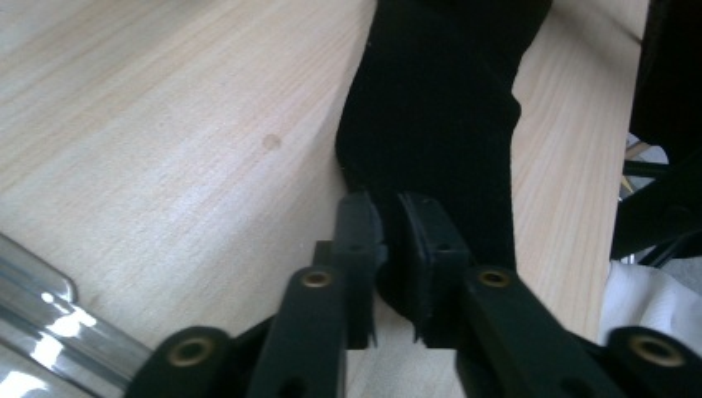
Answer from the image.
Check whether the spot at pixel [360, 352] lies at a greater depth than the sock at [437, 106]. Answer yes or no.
No.

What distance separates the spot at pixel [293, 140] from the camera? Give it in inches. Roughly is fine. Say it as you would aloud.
Five inches.

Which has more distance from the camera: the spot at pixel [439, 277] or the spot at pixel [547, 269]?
The spot at pixel [547, 269].

